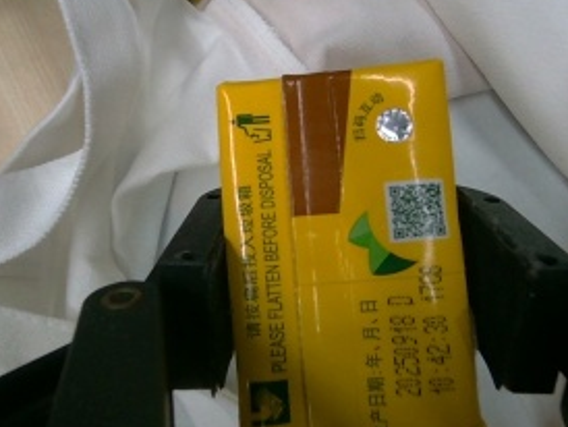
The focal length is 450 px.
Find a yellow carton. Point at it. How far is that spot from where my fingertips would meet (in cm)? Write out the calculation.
Where the fingertips would meet: pixel (337, 210), depth ≈ 11.2 cm
Yellow carton: pixel (345, 247), depth ≈ 8.8 cm
Ahead = object depth - fingertip depth = 8.8 - 11.2 = -2.4 cm
Right of the fingertips ≈ 0.0 cm
Down from the fingertips ≈ 0.6 cm
Straight-line distance = sqrt(ahead^2 + right^2 + down^2) = sqrt((-2.4)^2 + 0.0^2 + 0.6^2) = 2.5 cm
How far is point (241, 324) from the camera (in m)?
0.075
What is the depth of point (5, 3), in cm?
18.9
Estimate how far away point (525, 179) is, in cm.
18.8
